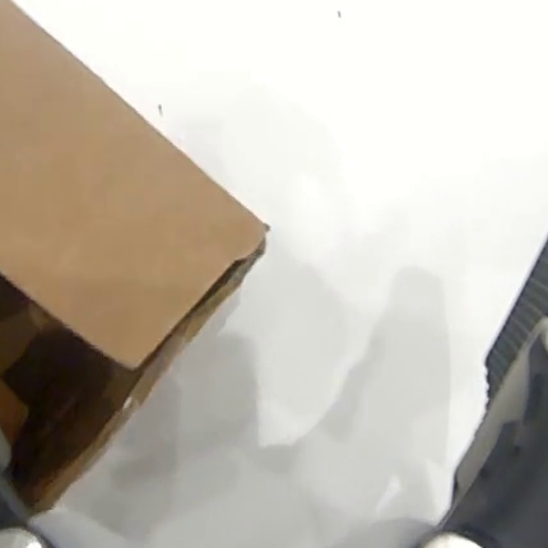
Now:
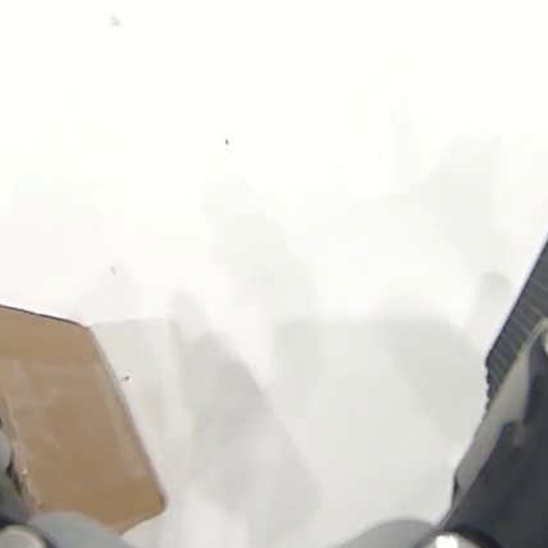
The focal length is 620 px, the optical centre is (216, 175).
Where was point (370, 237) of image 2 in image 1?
[498, 165]
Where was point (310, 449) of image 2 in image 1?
[386, 382]
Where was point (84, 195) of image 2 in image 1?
[142, 15]
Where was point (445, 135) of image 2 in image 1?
out of view
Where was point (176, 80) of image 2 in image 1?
out of view
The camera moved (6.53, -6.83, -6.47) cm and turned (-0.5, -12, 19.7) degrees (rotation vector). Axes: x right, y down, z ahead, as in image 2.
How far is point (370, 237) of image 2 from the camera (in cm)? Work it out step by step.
Same point in image 1: (498, 165)
Lens distortion: small
Corrected for the turn = (498, 165) rotated by (0.5, 12, -19.7) degrees = (647, 27)
Shift in x = 647 - 370 = 277 px
Pixels from centre = 647 - 216 = 431 px
Depth = (focal length * move right - pixels from centre * move ahead) / shift = (620 * 6.53 - 431 * (-6.47)) / 277 = (4048.6 - (-2788.57)) / 277 = 6837.17 / 277 = 24.7 cm
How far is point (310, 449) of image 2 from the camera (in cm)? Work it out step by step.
Same point in image 1: (386, 382)
Lens distortion: small
Corrected for the turn = (386, 382) rotated by (0.5, 12, -19.7) degrees = (601, 296)
Shift in x = 601 - 310 = 291 px
Pixels from centre = 601 - 216 = 385 px
Depth = (focal length * move right - pixels from centre * move ahead) / shift = (620 * 6.53 - 385 * (-6.47)) / 291 = (4048.6 - (-2490.95)) / 291 = 6539.55 / 291 = 22.5 cm
